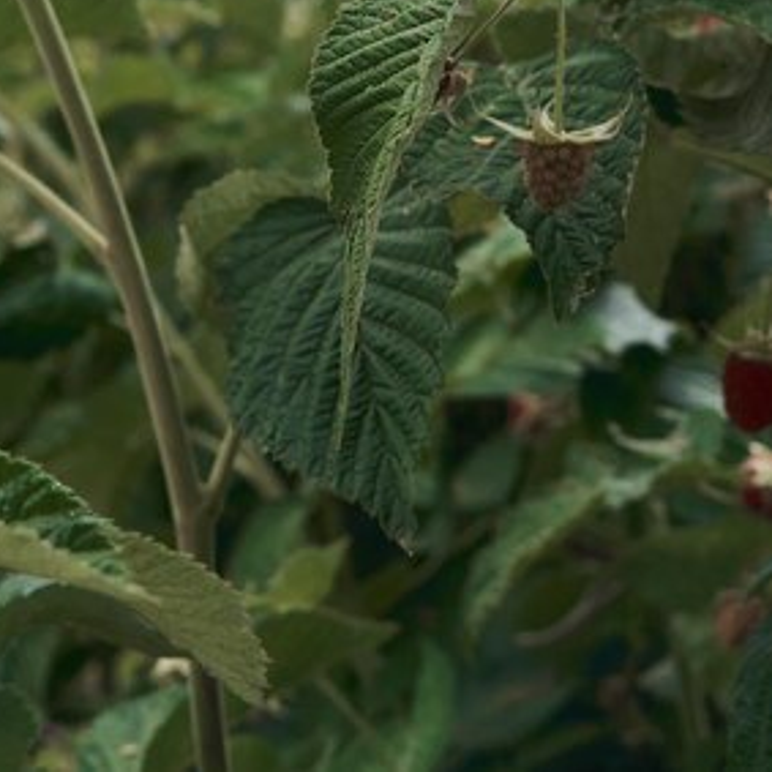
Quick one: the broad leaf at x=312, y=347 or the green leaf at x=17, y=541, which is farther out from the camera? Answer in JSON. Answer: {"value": "broad leaf"}
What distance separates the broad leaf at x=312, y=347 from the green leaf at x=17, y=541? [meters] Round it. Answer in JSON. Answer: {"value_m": 0.17}
